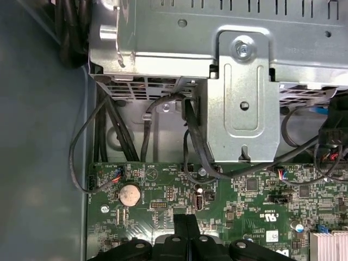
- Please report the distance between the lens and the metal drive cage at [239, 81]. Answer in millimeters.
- Seen from the camera, the metal drive cage at [239, 81] lies at a depth of 137 mm.
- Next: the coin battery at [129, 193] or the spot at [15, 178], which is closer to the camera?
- Looking at the coin battery at [129, 193] and the spot at [15, 178], what sits nearer the lens is the spot at [15, 178].
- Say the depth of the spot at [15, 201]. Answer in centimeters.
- From the viewpoint of this photo, the spot at [15, 201] is 9.8 cm away.
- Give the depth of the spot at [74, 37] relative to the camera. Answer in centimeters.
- Measured from the camera, the spot at [74, 37] is 12.4 cm away.
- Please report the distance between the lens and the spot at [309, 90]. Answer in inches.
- Seen from the camera, the spot at [309, 90] lies at a depth of 6.5 in.
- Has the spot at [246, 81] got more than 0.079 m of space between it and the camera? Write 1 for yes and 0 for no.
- 1
